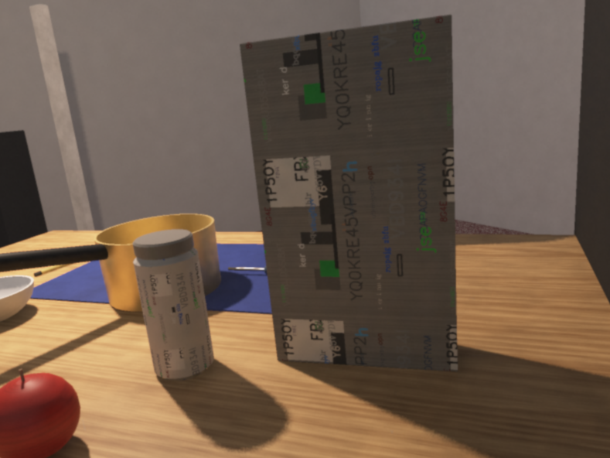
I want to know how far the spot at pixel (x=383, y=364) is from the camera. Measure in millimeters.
477
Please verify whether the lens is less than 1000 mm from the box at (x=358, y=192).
Yep
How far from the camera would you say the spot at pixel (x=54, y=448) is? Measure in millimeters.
381
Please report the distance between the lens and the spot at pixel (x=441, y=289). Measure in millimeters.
441
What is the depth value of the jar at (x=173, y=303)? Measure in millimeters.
464
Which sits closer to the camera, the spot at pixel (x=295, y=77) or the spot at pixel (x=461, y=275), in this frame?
spot at pixel (x=295, y=77)
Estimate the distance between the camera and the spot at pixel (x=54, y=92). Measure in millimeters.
2121
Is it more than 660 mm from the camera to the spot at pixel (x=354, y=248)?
Nope
